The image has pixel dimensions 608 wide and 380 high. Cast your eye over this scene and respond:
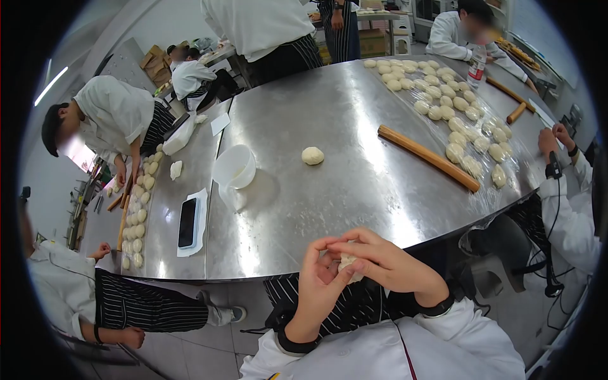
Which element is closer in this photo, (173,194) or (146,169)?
(173,194)

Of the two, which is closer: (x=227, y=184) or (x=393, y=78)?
(x=227, y=184)

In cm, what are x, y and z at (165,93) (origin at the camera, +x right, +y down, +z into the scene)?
(-189.4, -129.3, 171.9)

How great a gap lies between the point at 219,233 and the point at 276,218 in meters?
0.162

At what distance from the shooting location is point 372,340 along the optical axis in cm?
20.8

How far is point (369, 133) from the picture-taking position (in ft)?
1.587

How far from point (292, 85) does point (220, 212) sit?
0.567 m

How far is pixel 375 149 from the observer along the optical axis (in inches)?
17.89

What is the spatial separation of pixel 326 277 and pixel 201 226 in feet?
1.229

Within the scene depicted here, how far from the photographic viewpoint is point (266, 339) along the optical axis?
9.74 inches

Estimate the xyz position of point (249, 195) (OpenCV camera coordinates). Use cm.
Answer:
(-15.8, 0.5, 47.7)

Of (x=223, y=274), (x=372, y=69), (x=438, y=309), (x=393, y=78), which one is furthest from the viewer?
(x=372, y=69)

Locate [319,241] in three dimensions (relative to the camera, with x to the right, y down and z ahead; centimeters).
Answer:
(1.1, 6.7, 26.1)

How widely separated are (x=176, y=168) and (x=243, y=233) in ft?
1.359

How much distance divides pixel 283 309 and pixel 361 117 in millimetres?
512

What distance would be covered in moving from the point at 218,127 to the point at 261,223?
48.1cm

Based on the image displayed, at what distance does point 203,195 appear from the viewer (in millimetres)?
500

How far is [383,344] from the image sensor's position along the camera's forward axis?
0.190 m

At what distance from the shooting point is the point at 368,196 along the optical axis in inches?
15.80

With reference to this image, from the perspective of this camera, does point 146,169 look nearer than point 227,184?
No

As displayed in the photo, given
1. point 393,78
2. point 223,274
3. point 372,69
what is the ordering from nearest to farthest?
1. point 223,274
2. point 393,78
3. point 372,69

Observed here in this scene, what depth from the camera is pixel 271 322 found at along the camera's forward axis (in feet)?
0.907

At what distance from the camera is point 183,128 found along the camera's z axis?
26.12 inches
